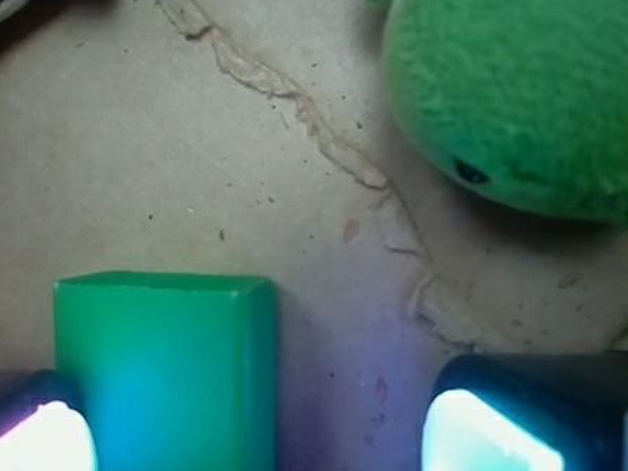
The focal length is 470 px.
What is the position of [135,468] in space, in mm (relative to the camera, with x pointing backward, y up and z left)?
(-65, -34, 26)

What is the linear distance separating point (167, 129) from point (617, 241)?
7.0cm

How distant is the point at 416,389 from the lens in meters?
0.07

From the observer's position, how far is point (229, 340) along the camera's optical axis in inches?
2.46

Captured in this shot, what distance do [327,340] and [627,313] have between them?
0.145ft

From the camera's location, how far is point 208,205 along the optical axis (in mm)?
74

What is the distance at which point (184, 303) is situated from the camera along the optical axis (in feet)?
0.21

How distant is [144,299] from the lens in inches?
2.50

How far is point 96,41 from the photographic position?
7.4cm

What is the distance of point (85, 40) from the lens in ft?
0.24

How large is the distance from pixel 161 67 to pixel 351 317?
0.05 m

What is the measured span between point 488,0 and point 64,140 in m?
0.07

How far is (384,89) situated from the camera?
7.2 cm

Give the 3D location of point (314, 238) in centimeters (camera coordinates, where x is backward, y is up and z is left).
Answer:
(-7.4, 0.0, 0.0)

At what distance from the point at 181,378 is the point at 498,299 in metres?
0.05

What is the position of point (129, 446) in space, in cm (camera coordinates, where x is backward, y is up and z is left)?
(-6.5, -3.1, 2.6)

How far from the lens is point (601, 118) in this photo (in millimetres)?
39
